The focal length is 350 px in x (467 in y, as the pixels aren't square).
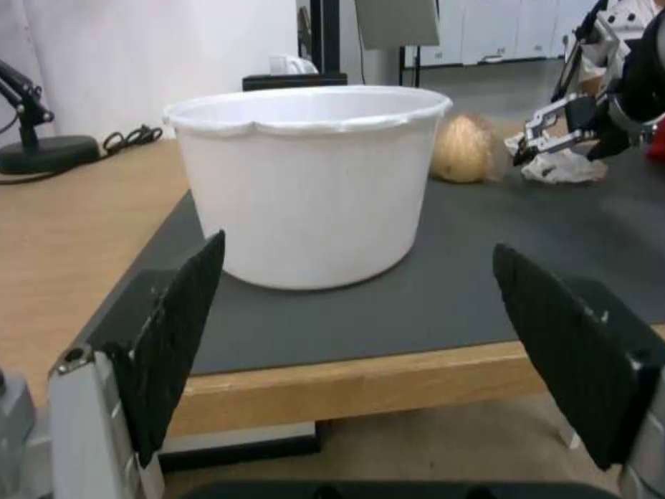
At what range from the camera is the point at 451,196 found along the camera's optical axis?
393mm

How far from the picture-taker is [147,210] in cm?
39.5

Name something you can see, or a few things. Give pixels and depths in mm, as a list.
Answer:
- bowl (309, 196): 211 mm
- ball (463, 149): 415 mm

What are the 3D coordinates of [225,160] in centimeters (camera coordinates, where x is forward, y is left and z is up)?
(21.1, 6.5, 4.0)

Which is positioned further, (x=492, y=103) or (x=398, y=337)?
(x=492, y=103)

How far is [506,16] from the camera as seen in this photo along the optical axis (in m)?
2.785

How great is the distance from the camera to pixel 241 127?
193mm

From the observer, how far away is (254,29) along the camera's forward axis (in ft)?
2.382

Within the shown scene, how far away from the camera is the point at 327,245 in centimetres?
22.8

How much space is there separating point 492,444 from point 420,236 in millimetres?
1022

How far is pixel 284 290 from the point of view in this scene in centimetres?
25.0

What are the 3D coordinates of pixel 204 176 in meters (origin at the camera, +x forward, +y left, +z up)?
(0.228, 0.084, 0.036)

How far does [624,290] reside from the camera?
0.238 m

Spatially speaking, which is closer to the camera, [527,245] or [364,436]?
[527,245]

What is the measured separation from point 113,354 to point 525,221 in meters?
0.346

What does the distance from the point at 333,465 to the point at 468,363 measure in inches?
37.74

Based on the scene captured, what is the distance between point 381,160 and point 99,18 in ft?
2.450

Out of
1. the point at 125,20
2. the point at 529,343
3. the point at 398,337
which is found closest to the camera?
the point at 529,343
